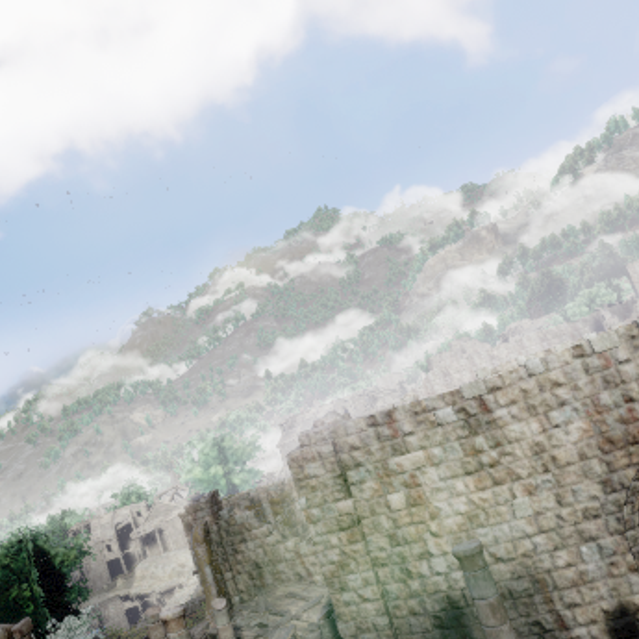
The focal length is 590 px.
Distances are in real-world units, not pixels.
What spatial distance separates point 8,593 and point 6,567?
141cm

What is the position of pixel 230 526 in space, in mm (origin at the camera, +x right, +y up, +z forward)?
(-4160, -9579, 26458)

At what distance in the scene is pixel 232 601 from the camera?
25.8 metres

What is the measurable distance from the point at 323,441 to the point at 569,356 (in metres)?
6.18

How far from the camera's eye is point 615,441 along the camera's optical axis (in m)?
13.5

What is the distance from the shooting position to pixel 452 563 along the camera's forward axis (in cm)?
1430

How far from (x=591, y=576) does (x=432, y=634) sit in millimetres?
3896

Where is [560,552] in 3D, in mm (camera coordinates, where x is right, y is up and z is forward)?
(5328, -5320, 13693)

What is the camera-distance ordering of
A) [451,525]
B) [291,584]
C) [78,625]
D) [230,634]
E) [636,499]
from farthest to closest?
[78,625], [291,584], [230,634], [451,525], [636,499]

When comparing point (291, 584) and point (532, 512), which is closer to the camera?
point (532, 512)

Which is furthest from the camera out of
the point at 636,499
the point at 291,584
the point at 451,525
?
the point at 291,584

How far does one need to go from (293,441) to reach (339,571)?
61.7m

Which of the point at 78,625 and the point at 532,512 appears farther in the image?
the point at 78,625

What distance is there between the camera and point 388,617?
14.4m

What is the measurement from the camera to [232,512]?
26884 millimetres

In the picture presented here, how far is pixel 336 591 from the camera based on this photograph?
1479cm

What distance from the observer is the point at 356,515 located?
48.7 ft

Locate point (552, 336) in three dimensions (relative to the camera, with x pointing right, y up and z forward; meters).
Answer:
(22.29, -1.95, 59.75)

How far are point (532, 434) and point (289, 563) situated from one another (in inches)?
605

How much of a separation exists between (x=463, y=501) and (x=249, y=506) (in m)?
24.3

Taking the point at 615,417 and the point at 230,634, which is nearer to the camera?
the point at 615,417

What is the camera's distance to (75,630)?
64948 millimetres

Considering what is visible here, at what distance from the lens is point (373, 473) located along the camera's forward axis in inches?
591
